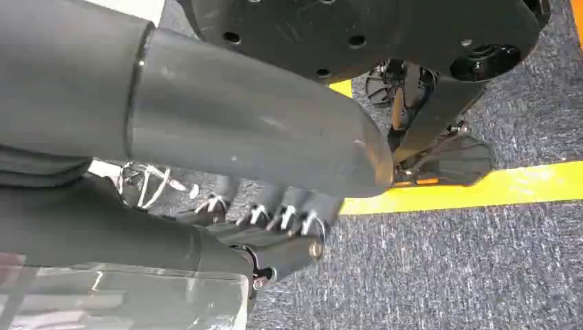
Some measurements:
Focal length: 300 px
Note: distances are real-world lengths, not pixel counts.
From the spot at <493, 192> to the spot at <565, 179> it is 100 mm.
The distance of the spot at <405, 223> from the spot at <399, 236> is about 28 mm.
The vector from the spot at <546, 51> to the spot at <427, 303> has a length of 513 mm.
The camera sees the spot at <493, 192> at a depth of 529 mm.
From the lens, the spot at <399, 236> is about 607 mm away.
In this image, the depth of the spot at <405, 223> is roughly 606 mm.
